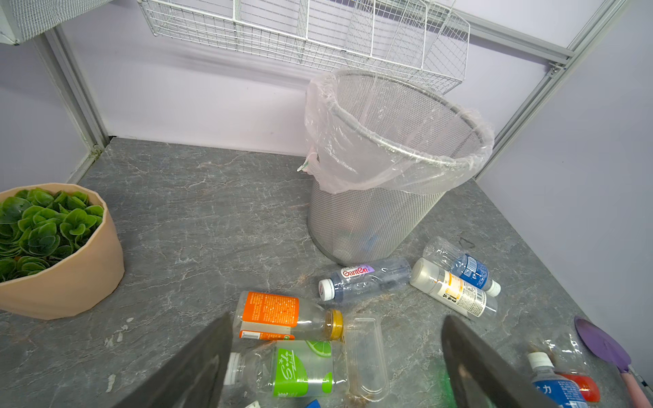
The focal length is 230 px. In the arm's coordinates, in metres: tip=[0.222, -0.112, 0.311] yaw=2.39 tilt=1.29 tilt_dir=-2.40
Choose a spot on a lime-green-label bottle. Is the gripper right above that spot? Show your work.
Lime-green-label bottle: pixel (304, 363)
Going straight down, the gripper lands: below the picture
Gap right in the picture ≈ 0.036 m
Gap up in the picture ≈ 0.048 m
Picture right, in the arm's axes = (cos(yaw), sin(yaw)) = (cos(2.39), sin(2.39)) = (-0.731, 0.683)
Picture up, in the arm's axes = (-sin(yaw), cos(yaw)) = (-0.683, -0.731)
Move = gap right × picture right + gap up × picture up = 0.036 × (-0.731, 0.683) + 0.048 × (-0.683, -0.731) = (-0.059, -0.011) m
Goal = tip + move = (0.222, -0.112) + (-0.059, -0.011) = (0.163, -0.123) m
Length of the move = √((-0.059)² + (-0.011)²) = 0.060 m
Lined up (within 0.02 m)? 0.060 ≥ 0.02, so no
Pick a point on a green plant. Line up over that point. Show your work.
Green plant: pixel (66, 218)
Going straight down, the gripper lands: below the picture
Gap right in the picture ≈ -0.278 m
Gap up in the picture ≈ 0.158 m
Picture right, in the arm's axes = (cos(yaw), sin(yaw)) = (cos(2.39), sin(2.39)) = (-0.731, 0.683)
Picture up, in the arm's axes = (-sin(yaw), cos(yaw)) = (-0.683, -0.731)
Move = gap right × picture right + gap up × picture up = -0.278 × (-0.731, 0.683) + 0.158 × (-0.683, -0.731) = (0.095, -0.305) m
Goal = tip + move = (0.222, -0.112) + (0.095, -0.305) = (0.317, -0.417) m
Length of the move = √(0.095² + (-0.305)²) = 0.319 m
Already lined up (within 0.02 m)? 0.319 ≥ 0.02, so no
